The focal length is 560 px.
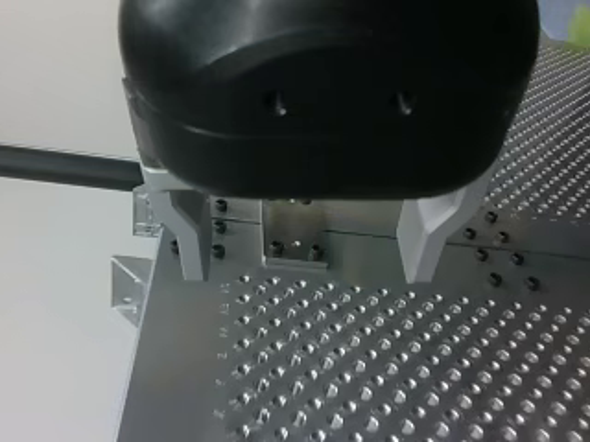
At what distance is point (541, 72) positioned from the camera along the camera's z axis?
923 millimetres

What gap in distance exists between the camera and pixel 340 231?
45.8cm

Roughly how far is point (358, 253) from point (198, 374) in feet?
0.570

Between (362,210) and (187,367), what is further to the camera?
(362,210)

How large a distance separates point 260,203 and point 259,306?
0.390 ft

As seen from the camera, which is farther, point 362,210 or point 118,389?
point 362,210

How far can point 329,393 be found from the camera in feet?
1.062

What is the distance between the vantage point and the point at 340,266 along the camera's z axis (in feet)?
1.377

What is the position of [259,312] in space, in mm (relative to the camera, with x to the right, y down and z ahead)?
(-24, 61, 368)

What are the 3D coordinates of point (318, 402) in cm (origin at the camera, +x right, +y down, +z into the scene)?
(1.3, 10.3, 31.5)

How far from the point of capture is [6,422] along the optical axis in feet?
0.888

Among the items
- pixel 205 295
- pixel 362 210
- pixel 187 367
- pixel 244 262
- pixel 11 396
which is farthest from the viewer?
pixel 362 210

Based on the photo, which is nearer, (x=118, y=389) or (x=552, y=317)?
(x=118, y=389)

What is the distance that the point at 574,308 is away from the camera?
1.406ft

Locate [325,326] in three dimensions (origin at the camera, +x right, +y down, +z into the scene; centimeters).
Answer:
(2.0, 6.9, 36.4)

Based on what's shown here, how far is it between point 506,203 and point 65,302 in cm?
40.4

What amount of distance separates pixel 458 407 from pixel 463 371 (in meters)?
0.031

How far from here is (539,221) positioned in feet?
1.730

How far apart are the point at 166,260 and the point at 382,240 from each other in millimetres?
175

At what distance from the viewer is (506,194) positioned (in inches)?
22.14

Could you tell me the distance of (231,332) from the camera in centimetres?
34.4

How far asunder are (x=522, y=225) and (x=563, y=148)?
0.715 feet

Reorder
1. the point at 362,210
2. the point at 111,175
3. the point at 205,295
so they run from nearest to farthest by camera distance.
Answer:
the point at 205,295 < the point at 362,210 < the point at 111,175
